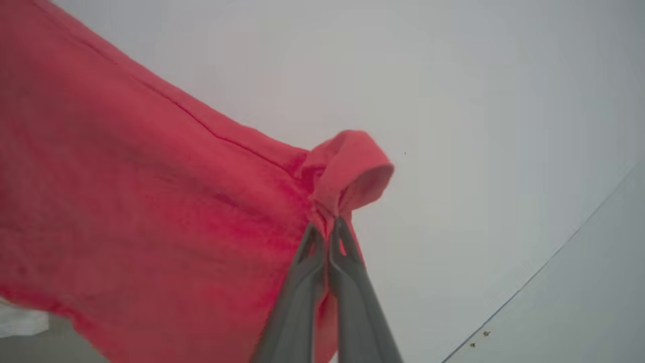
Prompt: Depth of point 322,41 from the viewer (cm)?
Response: 33.0 cm

